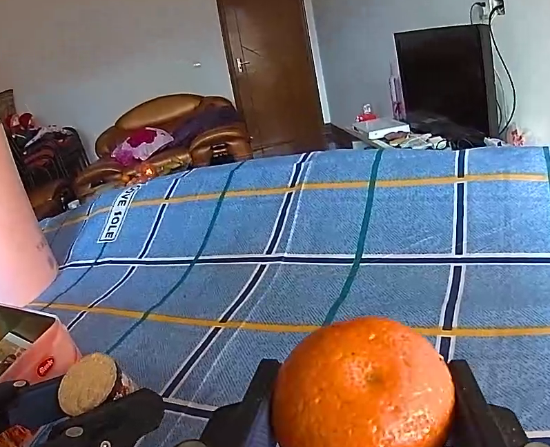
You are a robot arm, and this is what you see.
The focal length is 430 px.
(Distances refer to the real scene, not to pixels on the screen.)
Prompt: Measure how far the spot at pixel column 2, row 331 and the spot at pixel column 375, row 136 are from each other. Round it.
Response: 2.0m

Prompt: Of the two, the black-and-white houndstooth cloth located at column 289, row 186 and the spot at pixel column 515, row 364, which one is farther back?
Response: There isn't a black-and-white houndstooth cloth in this view.

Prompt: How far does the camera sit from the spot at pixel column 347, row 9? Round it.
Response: 3.0m

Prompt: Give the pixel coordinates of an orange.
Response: column 362, row 405

